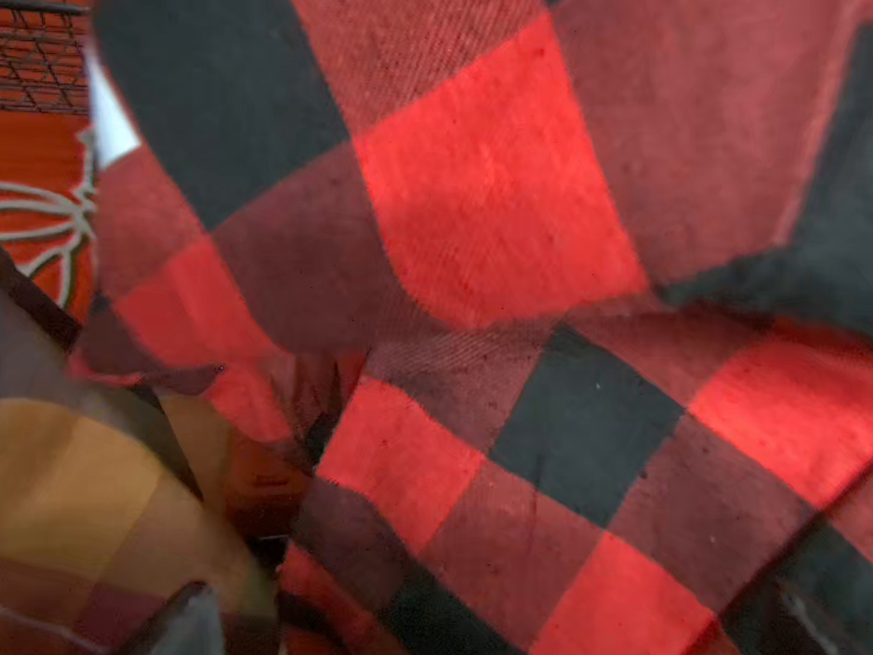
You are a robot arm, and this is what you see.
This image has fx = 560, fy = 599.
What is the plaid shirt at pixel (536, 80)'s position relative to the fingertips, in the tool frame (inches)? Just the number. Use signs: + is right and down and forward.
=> [0, -3, 1]
